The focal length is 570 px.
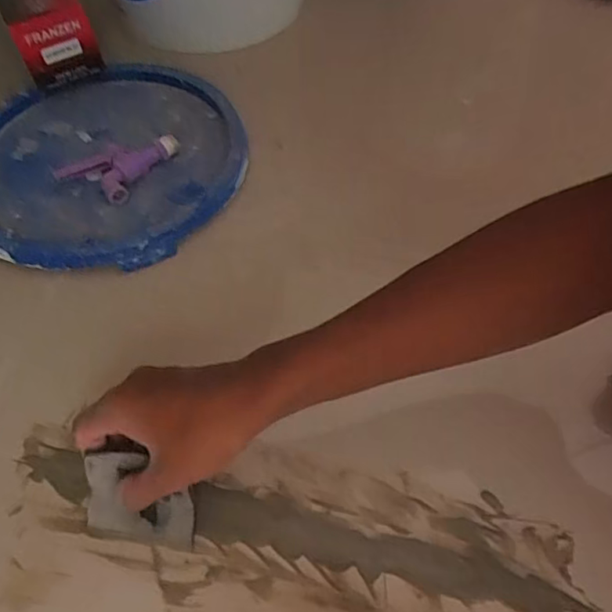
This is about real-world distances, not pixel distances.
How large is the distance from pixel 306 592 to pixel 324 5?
819mm

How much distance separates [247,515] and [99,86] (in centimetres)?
48.8

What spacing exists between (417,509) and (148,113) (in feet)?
1.58

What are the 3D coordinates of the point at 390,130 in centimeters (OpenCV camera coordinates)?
(20.3, -42.1, 135.9)

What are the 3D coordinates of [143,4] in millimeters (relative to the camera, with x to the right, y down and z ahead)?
(-194, -360, 668)

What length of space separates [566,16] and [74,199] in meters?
0.92

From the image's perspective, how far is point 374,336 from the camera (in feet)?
1.09

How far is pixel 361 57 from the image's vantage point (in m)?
1.07

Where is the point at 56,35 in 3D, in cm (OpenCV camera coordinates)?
(-26.1, -28.2, 58.4)

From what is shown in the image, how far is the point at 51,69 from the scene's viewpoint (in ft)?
1.99

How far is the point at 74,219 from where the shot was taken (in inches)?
21.62

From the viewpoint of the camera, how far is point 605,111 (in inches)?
52.74

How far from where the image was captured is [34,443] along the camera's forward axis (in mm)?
438

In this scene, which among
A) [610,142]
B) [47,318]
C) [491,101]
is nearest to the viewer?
[47,318]

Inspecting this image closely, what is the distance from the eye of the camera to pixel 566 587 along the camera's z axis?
15.17 inches

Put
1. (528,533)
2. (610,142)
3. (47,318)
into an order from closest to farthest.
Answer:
(528,533) < (47,318) < (610,142)

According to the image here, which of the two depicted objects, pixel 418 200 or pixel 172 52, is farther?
pixel 418 200

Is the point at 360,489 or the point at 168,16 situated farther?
the point at 168,16

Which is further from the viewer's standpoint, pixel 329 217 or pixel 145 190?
pixel 329 217

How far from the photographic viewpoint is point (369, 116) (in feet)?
4.23

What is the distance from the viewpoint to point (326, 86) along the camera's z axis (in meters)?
1.18

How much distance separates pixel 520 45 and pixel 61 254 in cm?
92.7

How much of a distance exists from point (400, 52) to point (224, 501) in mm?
922
